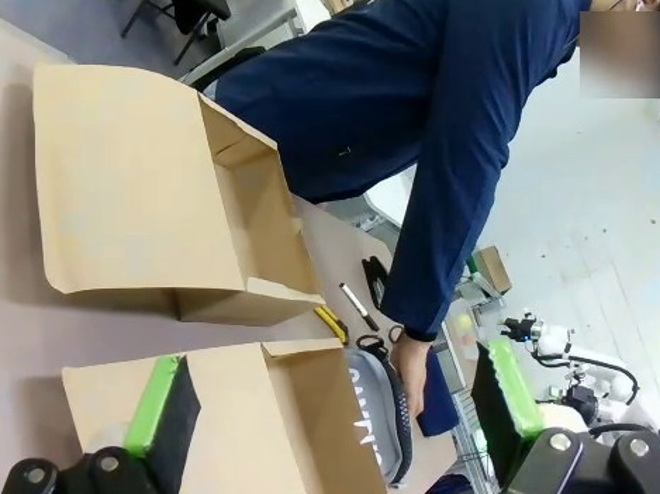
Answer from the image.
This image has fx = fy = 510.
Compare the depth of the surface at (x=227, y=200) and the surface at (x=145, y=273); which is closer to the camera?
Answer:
I'd say the surface at (x=145, y=273).
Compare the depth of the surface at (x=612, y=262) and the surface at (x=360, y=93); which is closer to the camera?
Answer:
I'd say the surface at (x=360, y=93).
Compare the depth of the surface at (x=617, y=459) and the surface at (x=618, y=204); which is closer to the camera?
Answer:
I'd say the surface at (x=617, y=459).
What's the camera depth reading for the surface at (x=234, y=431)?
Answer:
The surface at (x=234, y=431) sits about 399 millimeters away.
